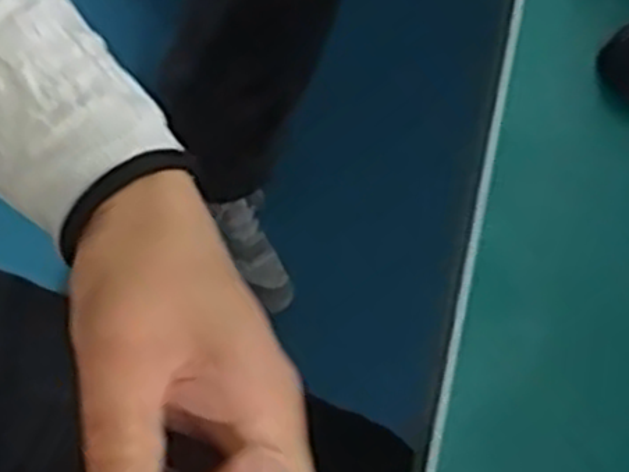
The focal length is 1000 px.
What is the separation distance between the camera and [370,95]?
1.429 meters

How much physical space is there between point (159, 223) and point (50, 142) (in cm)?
5.0

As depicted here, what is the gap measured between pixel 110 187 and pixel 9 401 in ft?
0.653

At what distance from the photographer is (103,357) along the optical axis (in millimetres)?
271

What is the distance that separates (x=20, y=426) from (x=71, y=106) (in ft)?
0.679

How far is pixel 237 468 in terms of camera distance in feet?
0.874

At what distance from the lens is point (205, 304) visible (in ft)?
0.936

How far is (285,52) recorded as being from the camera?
3.136 feet

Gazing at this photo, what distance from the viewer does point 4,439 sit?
0.457 meters

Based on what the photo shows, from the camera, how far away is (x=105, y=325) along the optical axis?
0.899 ft

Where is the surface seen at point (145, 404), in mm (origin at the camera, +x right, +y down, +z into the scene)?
(-47, 46, 271)

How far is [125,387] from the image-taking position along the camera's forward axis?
0.269 metres

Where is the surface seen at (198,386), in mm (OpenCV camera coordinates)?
(-33, 43, 281)

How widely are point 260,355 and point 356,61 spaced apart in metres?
1.179

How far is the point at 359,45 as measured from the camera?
1.422 m

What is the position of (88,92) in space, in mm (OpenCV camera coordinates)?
(-73, -46, 317)

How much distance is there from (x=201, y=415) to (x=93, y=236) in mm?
66

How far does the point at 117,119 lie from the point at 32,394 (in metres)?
0.203
